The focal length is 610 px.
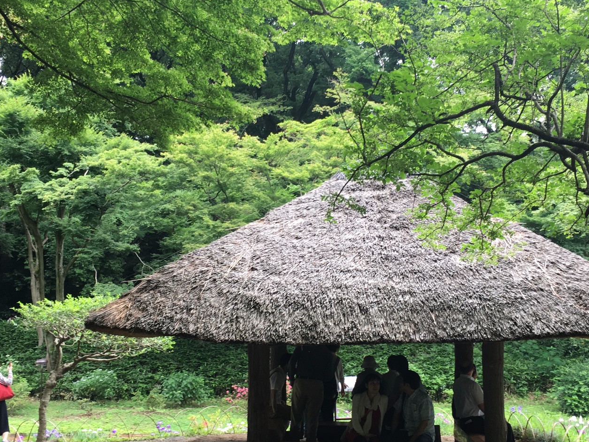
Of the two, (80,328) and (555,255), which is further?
(80,328)

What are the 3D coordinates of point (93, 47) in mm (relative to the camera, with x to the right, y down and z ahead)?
(-1834, -1578, 5641)

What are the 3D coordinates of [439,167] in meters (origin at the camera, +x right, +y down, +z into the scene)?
(1.12, -0.41, 4.69)

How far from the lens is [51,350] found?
1338 cm

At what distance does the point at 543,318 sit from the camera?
5901mm

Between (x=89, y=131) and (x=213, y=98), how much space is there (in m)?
10.0

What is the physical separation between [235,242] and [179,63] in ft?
8.06

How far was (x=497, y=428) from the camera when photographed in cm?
660

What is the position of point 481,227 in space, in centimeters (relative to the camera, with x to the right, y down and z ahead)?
(150, 5, 485)

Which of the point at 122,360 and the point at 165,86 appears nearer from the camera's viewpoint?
the point at 165,86

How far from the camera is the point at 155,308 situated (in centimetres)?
651

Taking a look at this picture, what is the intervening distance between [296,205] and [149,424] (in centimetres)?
690

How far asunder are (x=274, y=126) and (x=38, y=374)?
10.4 m

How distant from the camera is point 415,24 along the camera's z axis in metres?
4.92

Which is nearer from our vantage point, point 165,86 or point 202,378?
point 165,86

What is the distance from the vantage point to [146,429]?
11.9 metres

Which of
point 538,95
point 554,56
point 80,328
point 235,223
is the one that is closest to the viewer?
point 554,56

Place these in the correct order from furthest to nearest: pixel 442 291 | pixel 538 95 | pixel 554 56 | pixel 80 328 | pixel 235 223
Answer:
pixel 235 223
pixel 80 328
pixel 442 291
pixel 538 95
pixel 554 56

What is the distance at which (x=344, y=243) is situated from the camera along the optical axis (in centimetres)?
703

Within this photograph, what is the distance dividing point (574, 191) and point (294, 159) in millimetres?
8834

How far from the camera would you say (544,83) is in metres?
4.94

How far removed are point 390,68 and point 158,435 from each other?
1315 cm

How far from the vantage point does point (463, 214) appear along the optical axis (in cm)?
566
